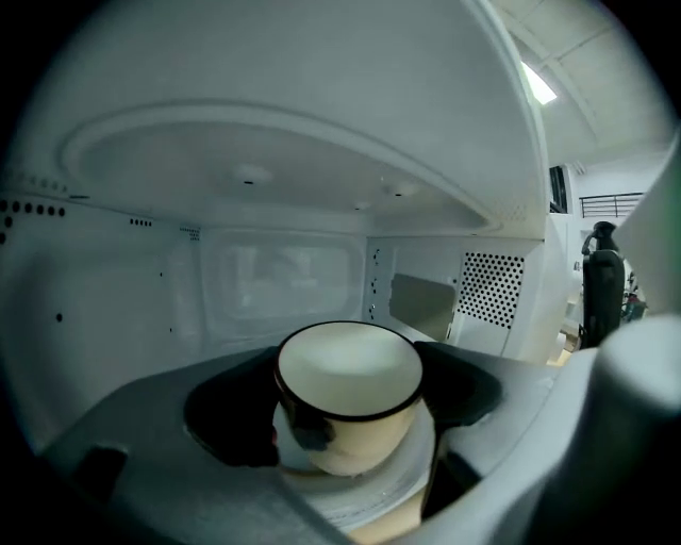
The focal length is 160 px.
[request] Given the point at (302, 336) and the point at (437, 271), return the one closer to the camera.
[reply] point at (302, 336)
[request] Of the point at (435, 248) and the point at (378, 259), which is a longer way from the camera?
[reply] point at (378, 259)
[request] Which one is closer up, the point at (444, 332) or the point at (486, 267)?
[reply] point at (486, 267)
